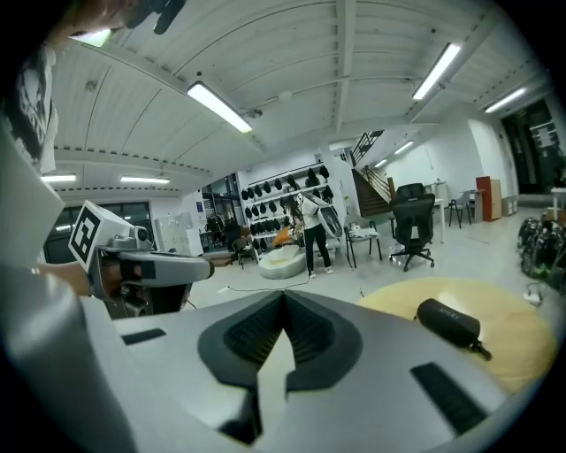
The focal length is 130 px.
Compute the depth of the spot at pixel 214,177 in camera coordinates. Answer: 3.840 m
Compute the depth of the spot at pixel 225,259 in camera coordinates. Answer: 3.402 m
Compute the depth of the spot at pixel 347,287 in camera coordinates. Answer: 1.452 m
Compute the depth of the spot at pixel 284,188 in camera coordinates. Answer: 2.771 m
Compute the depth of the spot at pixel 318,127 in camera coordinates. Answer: 2.758 m
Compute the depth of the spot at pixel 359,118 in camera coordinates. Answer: 2.369 m
